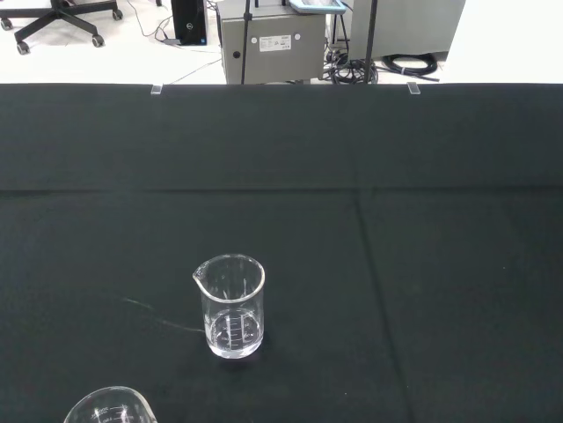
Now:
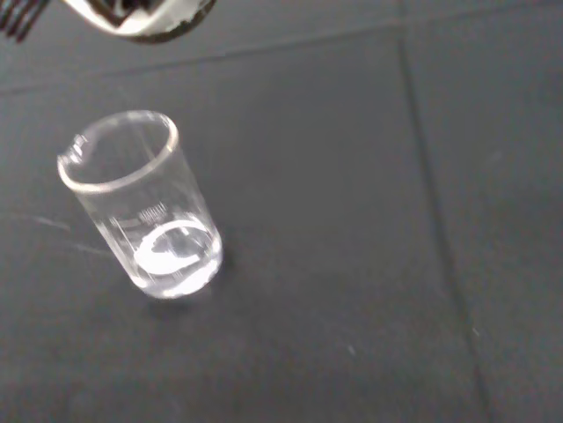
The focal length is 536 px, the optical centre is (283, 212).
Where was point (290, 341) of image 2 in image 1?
[311, 389]
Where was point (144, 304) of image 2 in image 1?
[217, 362]
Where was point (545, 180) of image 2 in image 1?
[439, 304]
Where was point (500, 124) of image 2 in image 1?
[416, 266]
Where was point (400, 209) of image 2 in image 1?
[364, 314]
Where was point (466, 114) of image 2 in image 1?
[397, 256]
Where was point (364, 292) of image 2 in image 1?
[348, 362]
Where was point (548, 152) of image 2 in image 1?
[441, 287]
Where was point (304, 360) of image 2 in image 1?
[320, 400]
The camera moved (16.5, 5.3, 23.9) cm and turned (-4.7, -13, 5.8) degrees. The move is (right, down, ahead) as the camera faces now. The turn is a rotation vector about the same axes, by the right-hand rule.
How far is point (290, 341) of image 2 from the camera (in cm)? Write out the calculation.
Same point in image 1: (311, 389)
Lens distortion: small
With the camera's turn undone = (311, 389) rotated by (4.7, 13, -5.8) degrees = (451, 338)
Shift in x = 451 - 290 = 161 px
Pixels from centre = 451 - 283 = 168 px
Depth = (focal length * move right - pixels from centre * move ahead) / shift = (536 * 16.5 - 168 * 23.9) / 161 = (8844 - 4015.2) / 161 = 4828.8 / 161 = 30.0 cm
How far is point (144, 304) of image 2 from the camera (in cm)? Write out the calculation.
Same point in image 1: (217, 362)
Lens distortion: small
With the camera's turn undone = (217, 362) rotated by (4.7, 13, -5.8) degrees = (352, 315)
Shift in x = 352 - 144 = 208 px
Pixels from centre = 352 - 283 = 69 px
Depth = (focal length * move right - pixels from centre * move ahead) / shift = (536 * 16.5 - 69 * 23.9) / 208 = (8844 - 1649.1) / 208 = 7194.9 / 208 = 34.6 cm
